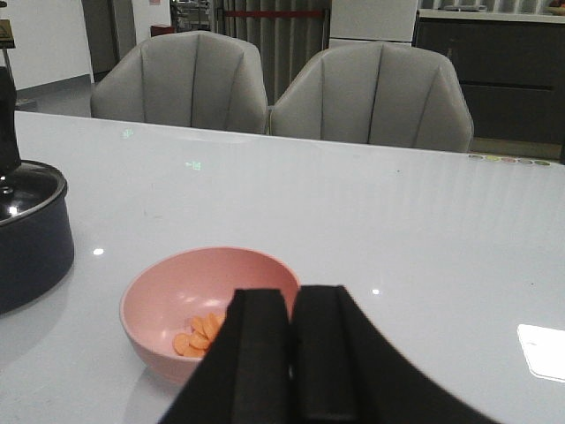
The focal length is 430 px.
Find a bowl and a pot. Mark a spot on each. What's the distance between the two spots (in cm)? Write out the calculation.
Bowl: pixel (191, 283), depth ≈ 40.1 cm
Pot: pixel (36, 238), depth ≈ 38.5 cm
Offset across the image ≈ 13.9 cm
Depth offset = 40.1 − 38.5 = 1.6 cm
Straight-line distance = √(offset across the image² + depth offset²) = √(13.9² + 1.6²) = 14.0 cm
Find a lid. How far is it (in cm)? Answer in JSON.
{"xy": [32, 185], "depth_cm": 47.7}
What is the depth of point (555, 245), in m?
0.530
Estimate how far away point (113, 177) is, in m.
0.683
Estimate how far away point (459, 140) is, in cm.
97.3
